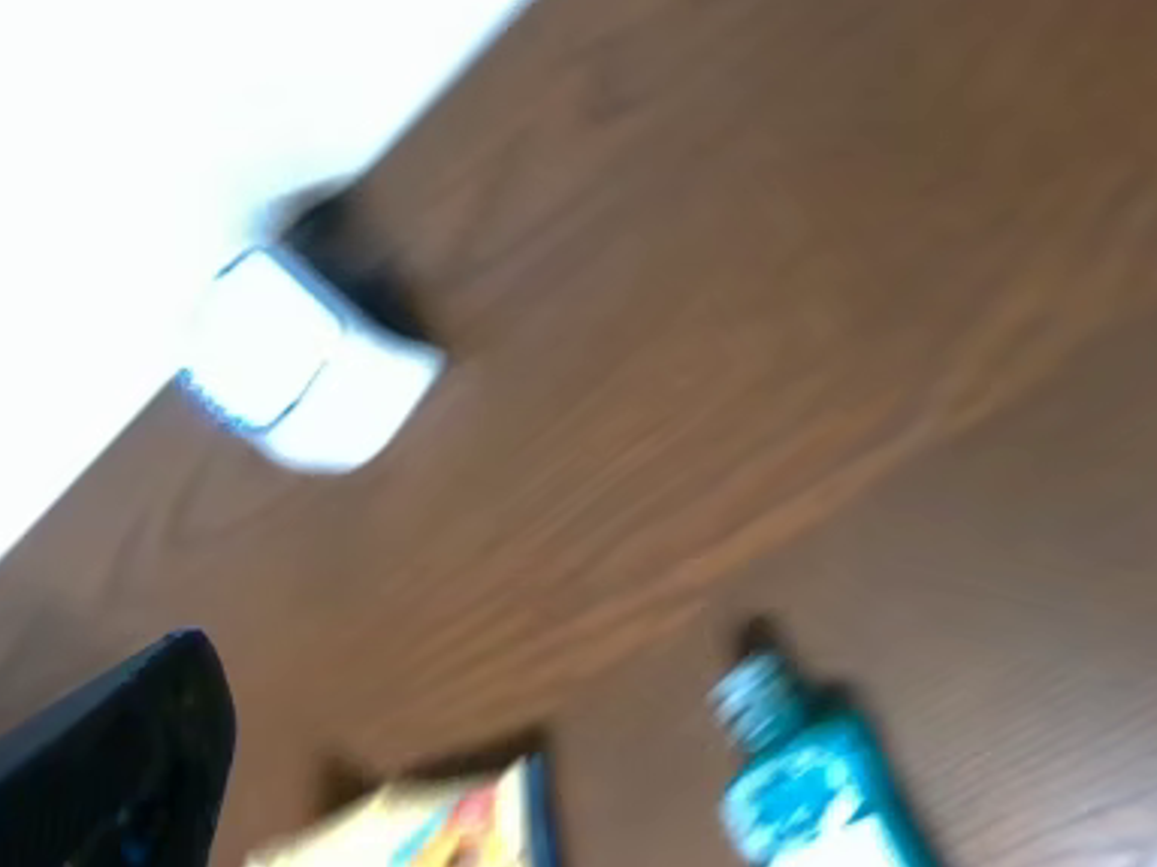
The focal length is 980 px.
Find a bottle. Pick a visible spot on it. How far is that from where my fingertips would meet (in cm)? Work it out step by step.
Where the fingertips would meet: pixel (690, 685), depth ≈ 9.5 cm
Bottle: pixel (811, 808), depth ≈ 43.3 cm
Forward = object depth - fingertip depth = 43.3 - 9.5 = 33.8 cm
Right of the fingertips ≈ 5.3 cm
Down from the fingertips ≈ 17.9 cm
Distance = √(forward² + right² + down²) = √(33.8² + 5.3² + 17.9²) = 38.6 cm
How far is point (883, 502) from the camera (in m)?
0.46
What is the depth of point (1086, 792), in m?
0.41
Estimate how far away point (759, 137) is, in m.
0.51
